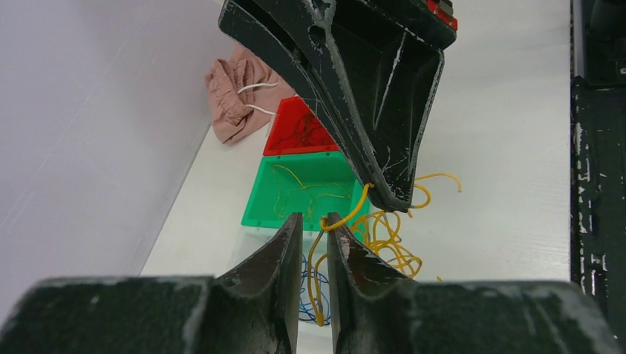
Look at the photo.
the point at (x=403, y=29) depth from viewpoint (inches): 6
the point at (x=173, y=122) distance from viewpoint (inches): 29
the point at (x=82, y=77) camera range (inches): 23
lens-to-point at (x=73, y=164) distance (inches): 23
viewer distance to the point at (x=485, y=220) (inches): 16
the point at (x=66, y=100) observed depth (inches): 22
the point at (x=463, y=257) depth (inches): 16
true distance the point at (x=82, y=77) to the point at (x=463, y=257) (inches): 27
